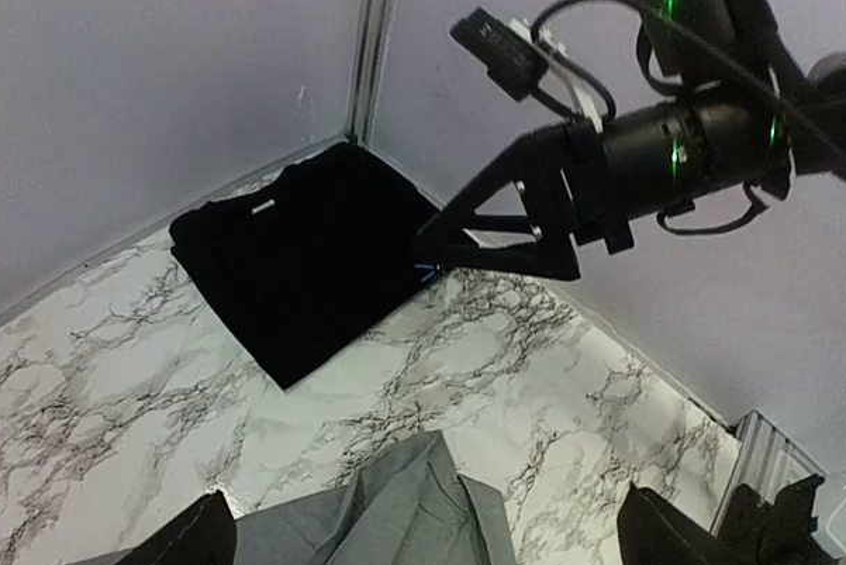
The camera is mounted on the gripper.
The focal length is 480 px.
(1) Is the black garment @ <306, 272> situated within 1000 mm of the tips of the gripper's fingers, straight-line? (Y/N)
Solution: Y
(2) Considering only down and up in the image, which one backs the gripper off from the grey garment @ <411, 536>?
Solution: up
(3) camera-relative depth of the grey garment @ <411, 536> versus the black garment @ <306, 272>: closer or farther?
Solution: closer
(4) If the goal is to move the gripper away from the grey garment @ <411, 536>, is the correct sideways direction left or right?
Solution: right
